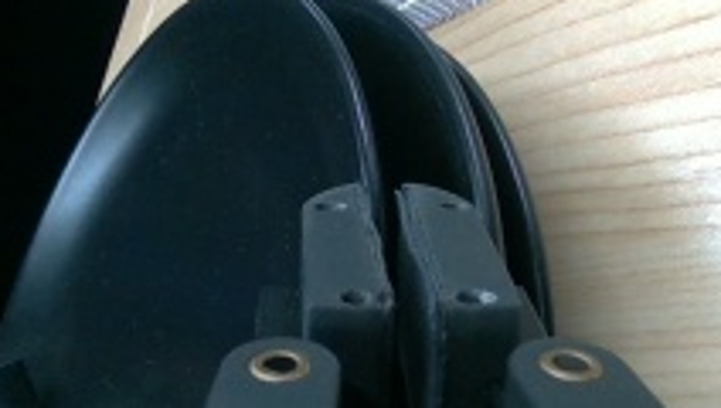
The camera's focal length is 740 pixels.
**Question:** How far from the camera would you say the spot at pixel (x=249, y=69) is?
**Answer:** 19.8 centimeters

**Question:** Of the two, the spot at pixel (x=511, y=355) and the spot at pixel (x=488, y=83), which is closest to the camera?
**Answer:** the spot at pixel (x=511, y=355)

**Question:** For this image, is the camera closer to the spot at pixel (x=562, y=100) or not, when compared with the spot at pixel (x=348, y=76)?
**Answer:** no

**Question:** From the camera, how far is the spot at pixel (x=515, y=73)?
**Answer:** 17.3 centimeters

